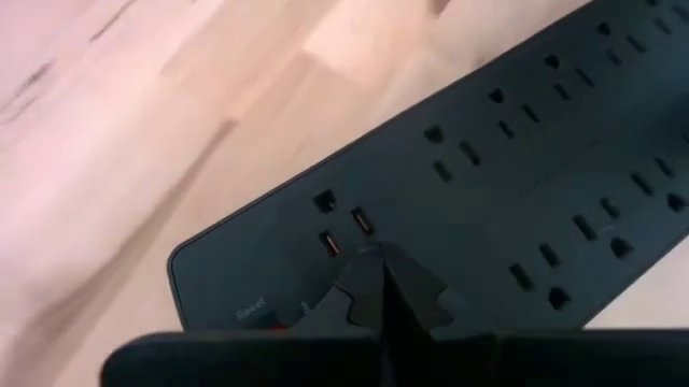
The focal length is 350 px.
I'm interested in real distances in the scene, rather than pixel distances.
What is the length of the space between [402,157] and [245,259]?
0.189 ft

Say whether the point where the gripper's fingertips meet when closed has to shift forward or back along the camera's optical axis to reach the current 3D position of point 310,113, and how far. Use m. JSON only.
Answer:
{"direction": "forward", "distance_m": 0.026}

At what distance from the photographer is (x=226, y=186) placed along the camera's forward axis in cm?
12.7

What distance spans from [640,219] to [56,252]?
19.6 cm

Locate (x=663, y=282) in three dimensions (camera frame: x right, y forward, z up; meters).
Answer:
(0.123, 0.135, -0.033)

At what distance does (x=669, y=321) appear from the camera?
0.13 meters

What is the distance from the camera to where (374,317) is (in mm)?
61

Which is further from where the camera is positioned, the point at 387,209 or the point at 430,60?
the point at 430,60

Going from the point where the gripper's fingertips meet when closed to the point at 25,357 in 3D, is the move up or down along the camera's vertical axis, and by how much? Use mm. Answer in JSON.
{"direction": "down", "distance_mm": 32}

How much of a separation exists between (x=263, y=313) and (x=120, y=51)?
117 millimetres

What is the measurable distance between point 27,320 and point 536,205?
0.557 feet

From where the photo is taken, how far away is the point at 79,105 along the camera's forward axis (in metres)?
0.13

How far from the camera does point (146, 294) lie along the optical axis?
117mm

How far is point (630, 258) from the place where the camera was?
0.361 ft

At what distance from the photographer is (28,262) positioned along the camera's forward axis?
0.382 feet

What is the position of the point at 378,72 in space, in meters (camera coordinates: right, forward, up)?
(0.013, 0.142, 0.051)

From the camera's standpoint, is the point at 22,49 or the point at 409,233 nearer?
the point at 409,233

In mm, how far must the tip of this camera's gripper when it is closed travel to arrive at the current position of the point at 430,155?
37

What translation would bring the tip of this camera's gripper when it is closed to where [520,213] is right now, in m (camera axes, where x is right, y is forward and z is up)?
(0.045, 0.001, 0.014)

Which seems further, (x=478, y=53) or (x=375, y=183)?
(x=478, y=53)

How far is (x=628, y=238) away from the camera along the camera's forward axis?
4.40 inches

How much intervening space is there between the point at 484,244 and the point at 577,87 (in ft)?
0.23

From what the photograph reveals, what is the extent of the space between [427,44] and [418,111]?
0.05m

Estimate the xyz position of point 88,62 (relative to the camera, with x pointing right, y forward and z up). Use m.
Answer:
(-0.099, 0.133, 0.052)

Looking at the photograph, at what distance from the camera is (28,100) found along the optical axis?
0.419 feet
